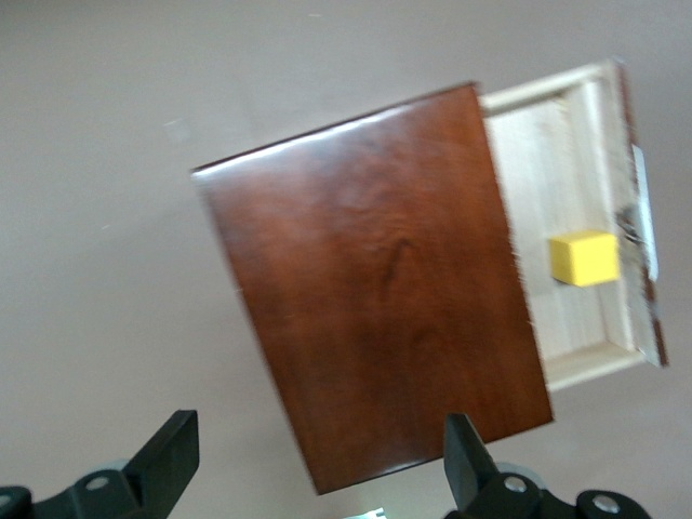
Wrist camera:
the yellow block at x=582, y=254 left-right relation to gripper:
right
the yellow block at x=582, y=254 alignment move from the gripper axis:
right by 0.257 meters; up by 0.048 meters
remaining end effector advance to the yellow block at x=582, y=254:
0.283 meters
